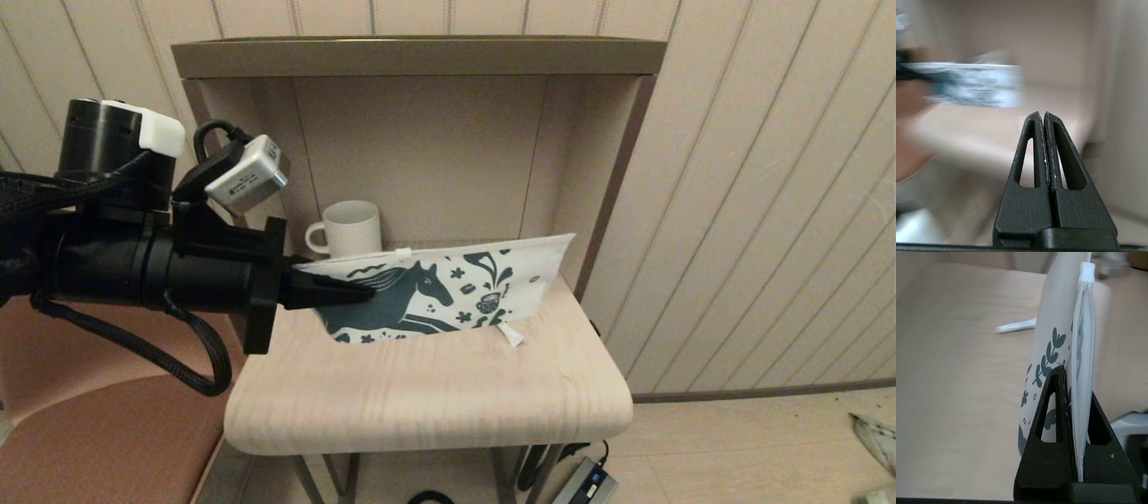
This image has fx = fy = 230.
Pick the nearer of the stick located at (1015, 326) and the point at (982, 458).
the point at (982, 458)
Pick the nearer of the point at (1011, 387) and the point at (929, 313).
the point at (1011, 387)
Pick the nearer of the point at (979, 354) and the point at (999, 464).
the point at (999, 464)
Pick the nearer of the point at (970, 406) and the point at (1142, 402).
the point at (970, 406)
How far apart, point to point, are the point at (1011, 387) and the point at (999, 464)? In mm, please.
96 millimeters
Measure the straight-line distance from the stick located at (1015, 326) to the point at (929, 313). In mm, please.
154 millimeters
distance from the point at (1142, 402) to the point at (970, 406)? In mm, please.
989 millimeters
